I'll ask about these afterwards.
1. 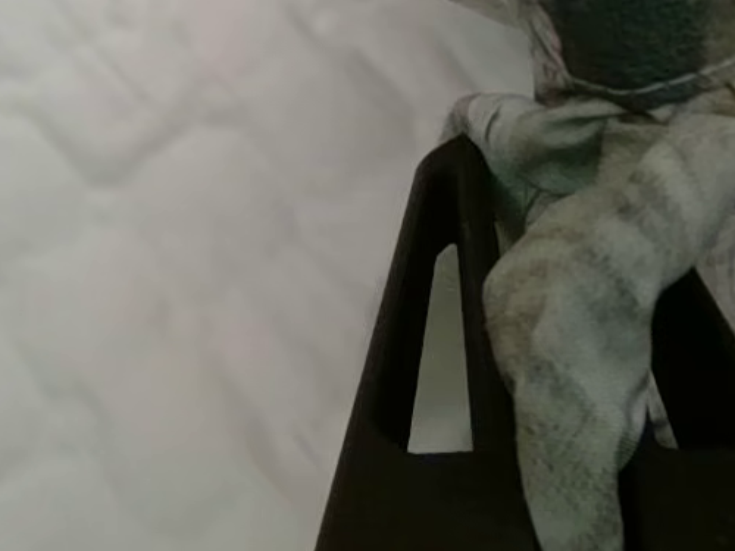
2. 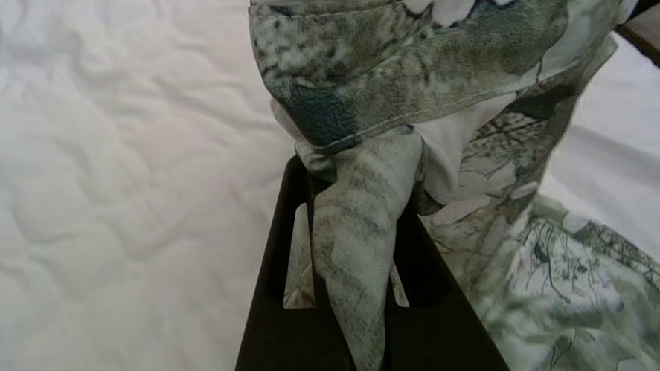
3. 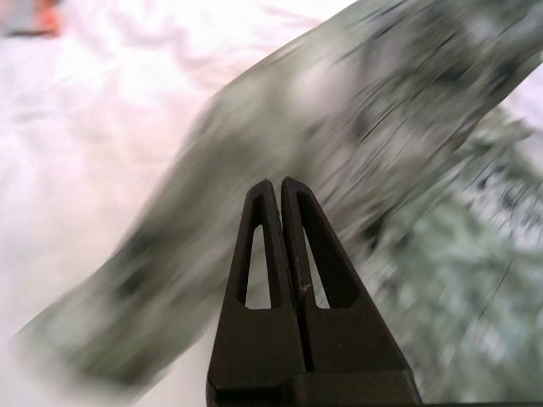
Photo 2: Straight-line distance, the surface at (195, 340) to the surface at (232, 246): 3 inches.
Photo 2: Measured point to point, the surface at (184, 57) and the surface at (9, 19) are 8 inches apart.
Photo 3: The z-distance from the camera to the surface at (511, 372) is 16 inches.
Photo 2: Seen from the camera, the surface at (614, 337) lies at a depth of 17 inches.
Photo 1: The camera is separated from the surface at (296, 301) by 15 inches.
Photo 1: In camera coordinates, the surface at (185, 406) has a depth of 15 inches.
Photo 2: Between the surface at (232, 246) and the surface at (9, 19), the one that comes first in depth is the surface at (232, 246).
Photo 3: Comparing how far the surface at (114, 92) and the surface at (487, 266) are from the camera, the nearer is the surface at (487, 266).
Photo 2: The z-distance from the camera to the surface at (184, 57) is 21 inches.
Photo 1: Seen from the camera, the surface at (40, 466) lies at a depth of 15 inches.
